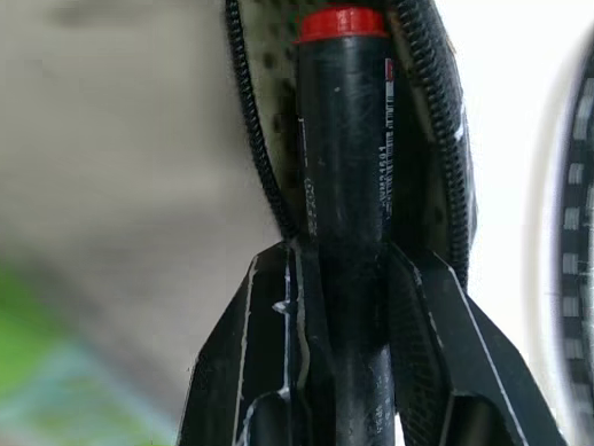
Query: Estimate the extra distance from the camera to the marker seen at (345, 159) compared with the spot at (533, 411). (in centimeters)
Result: 2.7
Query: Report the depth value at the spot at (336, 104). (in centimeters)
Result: 8.2
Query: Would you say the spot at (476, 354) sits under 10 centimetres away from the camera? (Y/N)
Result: Y
